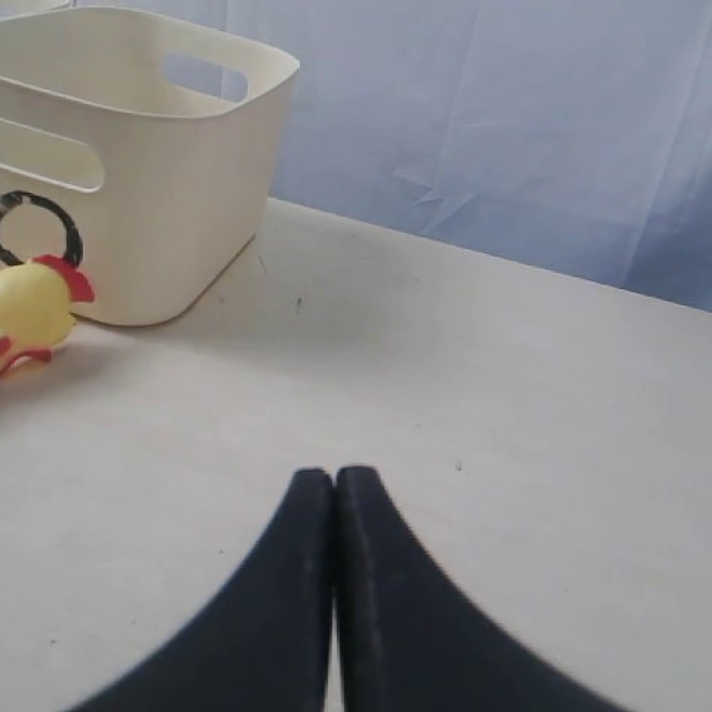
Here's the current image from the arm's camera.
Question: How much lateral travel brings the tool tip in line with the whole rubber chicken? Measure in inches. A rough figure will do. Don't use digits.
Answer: Left: six inches

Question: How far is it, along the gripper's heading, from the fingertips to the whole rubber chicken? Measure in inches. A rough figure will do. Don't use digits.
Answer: Ten inches

